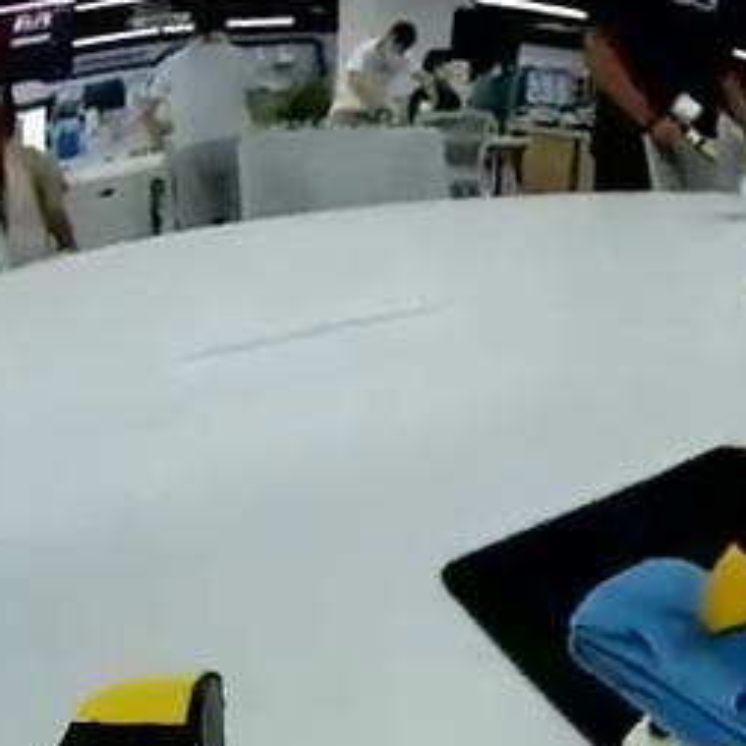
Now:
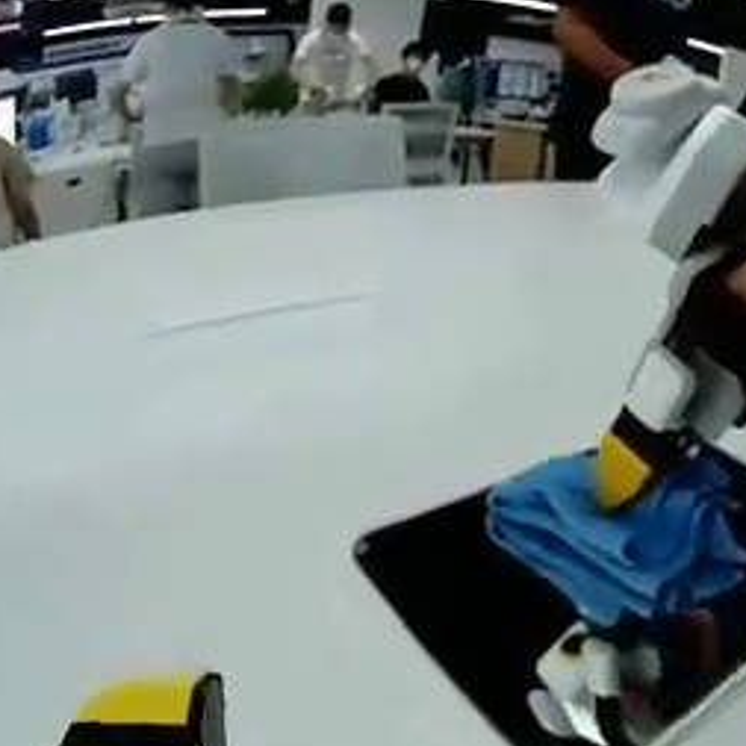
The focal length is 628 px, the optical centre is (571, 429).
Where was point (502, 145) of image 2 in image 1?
[535, 153]
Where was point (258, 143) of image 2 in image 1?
[293, 153]
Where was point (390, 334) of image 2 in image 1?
[448, 353]
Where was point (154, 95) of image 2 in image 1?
[183, 106]
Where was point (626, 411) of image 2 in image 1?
moved
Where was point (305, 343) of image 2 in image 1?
[363, 362]
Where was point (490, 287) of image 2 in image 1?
[542, 303]
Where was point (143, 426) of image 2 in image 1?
[204, 447]
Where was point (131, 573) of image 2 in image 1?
[206, 600]
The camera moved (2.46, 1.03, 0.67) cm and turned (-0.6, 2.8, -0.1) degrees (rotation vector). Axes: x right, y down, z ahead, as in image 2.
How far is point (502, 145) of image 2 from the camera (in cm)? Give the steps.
In image 1: (535, 153)
Lens distortion: too large to triangulate
Depth ~ 416.9 cm
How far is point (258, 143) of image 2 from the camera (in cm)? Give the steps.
In image 1: (293, 153)
Lens distortion: too large to triangulate
Depth ~ 103.8 cm
